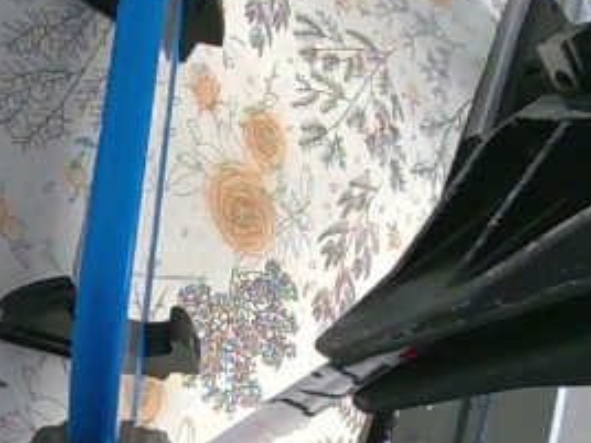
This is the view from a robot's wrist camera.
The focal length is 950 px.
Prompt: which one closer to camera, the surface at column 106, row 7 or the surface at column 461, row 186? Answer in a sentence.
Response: Of the surface at column 461, row 186 and the surface at column 106, row 7, the one nearer the lens is the surface at column 461, row 186.

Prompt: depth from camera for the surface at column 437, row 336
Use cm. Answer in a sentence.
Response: The surface at column 437, row 336 is at a depth of 23.2 cm.

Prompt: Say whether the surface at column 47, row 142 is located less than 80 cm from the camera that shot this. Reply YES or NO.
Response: YES

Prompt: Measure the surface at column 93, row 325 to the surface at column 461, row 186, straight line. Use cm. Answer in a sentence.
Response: The actual distance between the surface at column 93, row 325 and the surface at column 461, row 186 is close to 15.8 cm.

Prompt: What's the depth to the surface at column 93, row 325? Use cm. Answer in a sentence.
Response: The surface at column 93, row 325 appears at a camera distance of 11.3 cm.

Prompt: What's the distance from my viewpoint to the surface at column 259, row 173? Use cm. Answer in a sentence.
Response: The depth at the surface at column 259, row 173 is 43.2 cm.

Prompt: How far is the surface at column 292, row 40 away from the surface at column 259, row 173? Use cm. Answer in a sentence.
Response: The surface at column 292, row 40 and the surface at column 259, row 173 sit about 8.3 cm from each other.

